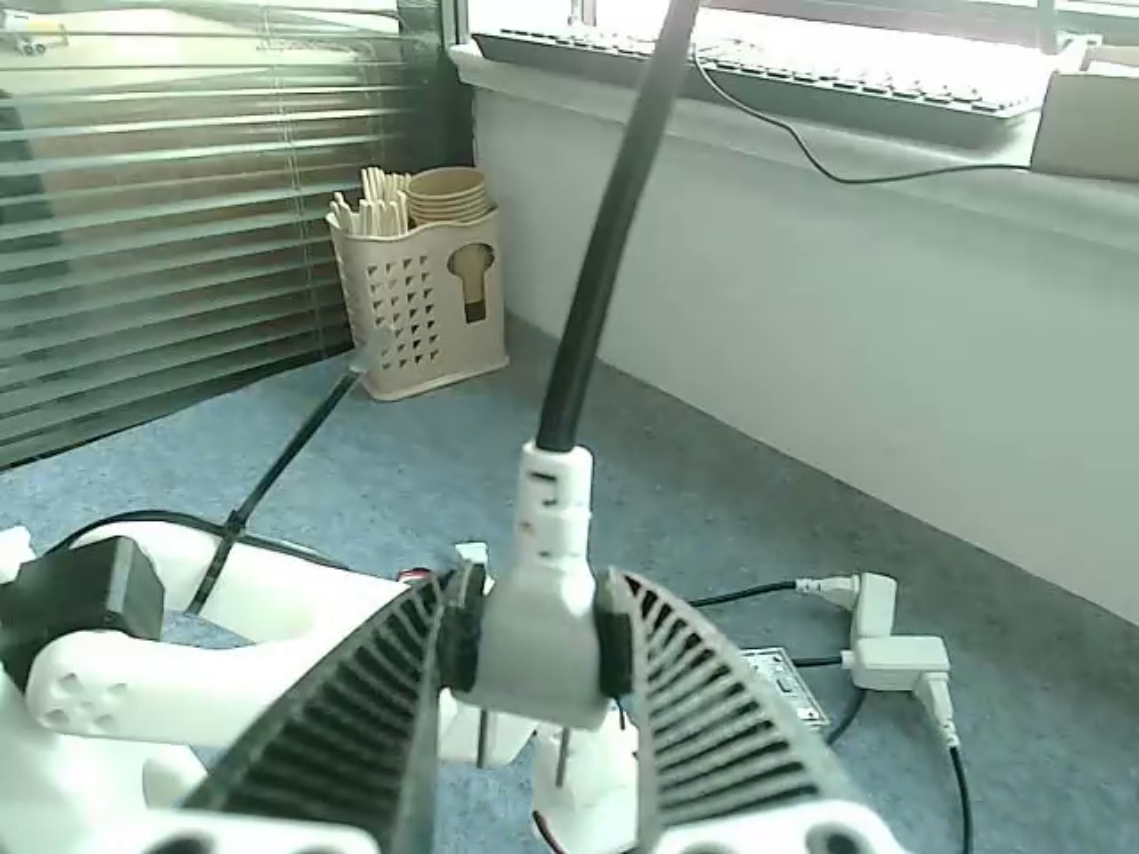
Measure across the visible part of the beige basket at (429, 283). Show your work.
True size ≈ 15.3 cm
Opposite edges: (413, 229), (425, 391)
Apparent size = √((425 − 413)² + (391 − 229)²) = 162 px
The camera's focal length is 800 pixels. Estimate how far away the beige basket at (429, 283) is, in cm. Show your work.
Distance from the camera = focal length × true size ÷ apparent size = 800 × 15.3 ÷ 162 = 75.6 cm
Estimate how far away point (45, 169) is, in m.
0.617
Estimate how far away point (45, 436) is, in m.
0.704
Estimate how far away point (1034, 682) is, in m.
0.477
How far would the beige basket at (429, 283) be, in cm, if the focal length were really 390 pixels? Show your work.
Distance from the camera = focal length × true size ÷ apparent size = 390 × 15.3 ÷ 162 = 36.8 cm
